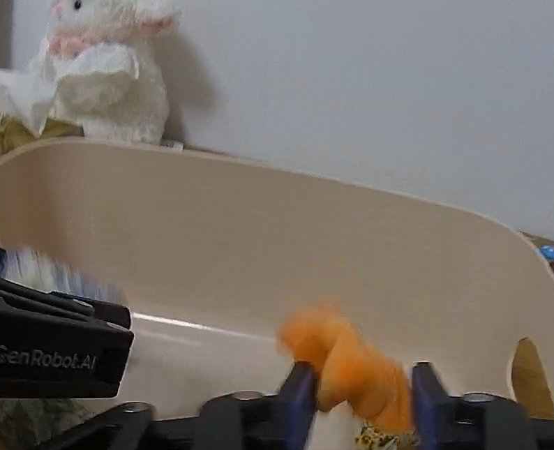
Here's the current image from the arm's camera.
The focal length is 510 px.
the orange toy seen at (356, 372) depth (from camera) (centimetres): 12.4
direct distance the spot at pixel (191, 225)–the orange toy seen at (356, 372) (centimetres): 20.5
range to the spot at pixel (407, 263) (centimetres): 29.5
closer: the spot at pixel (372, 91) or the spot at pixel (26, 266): spot at pixel (26, 266)
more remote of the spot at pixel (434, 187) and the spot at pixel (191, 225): spot at pixel (434, 187)
